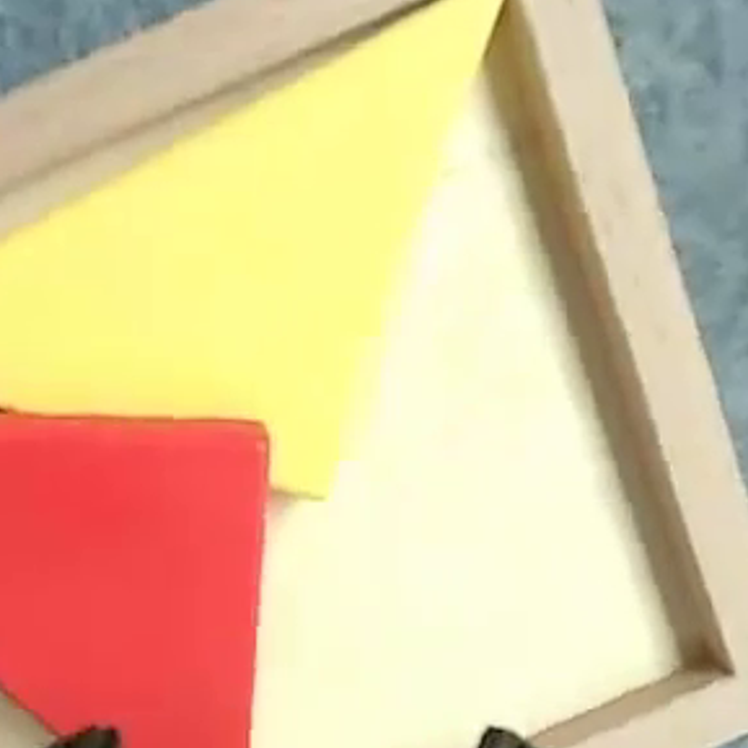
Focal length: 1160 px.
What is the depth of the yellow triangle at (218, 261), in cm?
14.9
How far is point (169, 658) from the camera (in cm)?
15.4
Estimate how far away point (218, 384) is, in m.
0.152
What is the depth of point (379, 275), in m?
0.151
